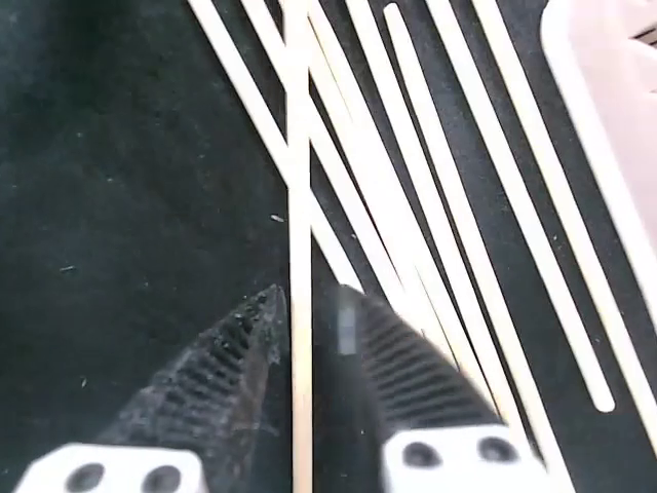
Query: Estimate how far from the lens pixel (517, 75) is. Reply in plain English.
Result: The z-distance from the camera to pixel (517, 75) is 149 millimeters.
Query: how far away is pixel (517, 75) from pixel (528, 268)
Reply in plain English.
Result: As the crow flies, pixel (528, 268) to pixel (517, 75) is 62 millimeters.
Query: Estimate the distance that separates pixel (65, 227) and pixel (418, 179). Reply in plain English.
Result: Pixel (418, 179) lies at a distance from pixel (65, 227) of about 105 millimeters.
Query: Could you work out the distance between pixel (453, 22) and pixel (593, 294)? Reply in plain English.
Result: As the crow flies, pixel (453, 22) to pixel (593, 294) is 98 millimeters.
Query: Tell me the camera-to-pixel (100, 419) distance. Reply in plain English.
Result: Looking through the camera, pixel (100, 419) is about 135 millimeters away.
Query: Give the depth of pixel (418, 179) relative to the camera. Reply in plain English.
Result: From the lens, pixel (418, 179) is about 145 millimeters away.
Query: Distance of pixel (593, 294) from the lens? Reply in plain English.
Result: Pixel (593, 294) is at a depth of 153 millimeters.
